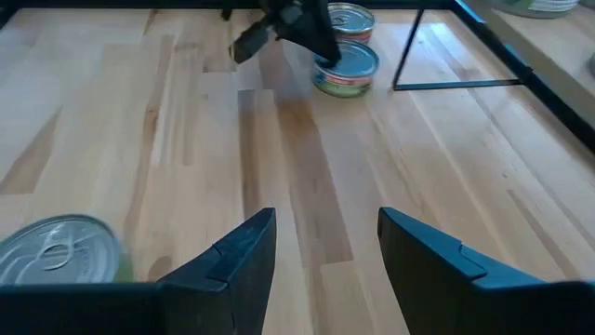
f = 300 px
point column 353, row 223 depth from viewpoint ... 10.7 in
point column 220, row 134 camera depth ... 12.8 in
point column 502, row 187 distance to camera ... 12.2 in
